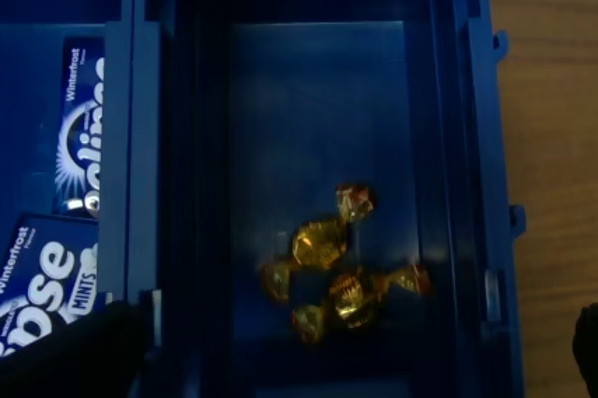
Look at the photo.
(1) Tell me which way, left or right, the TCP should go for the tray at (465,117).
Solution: right
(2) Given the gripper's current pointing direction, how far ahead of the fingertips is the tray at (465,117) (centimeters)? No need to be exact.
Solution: 5
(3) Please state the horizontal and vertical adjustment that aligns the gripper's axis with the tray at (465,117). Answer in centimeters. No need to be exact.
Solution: right by 3, up by 2
